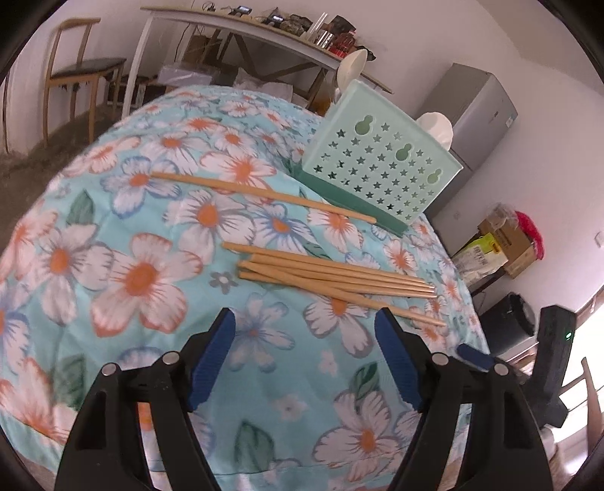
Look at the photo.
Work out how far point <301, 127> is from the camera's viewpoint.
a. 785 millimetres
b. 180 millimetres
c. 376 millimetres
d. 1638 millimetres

c. 376 millimetres

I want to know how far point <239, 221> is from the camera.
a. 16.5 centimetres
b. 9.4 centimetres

a. 16.5 centimetres

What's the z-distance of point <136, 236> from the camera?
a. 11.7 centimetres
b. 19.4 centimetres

a. 11.7 centimetres

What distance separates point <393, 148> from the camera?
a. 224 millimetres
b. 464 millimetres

a. 224 millimetres

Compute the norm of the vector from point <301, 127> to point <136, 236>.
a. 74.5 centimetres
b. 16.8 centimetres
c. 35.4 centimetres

c. 35.4 centimetres

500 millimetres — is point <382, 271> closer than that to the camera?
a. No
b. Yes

b. Yes

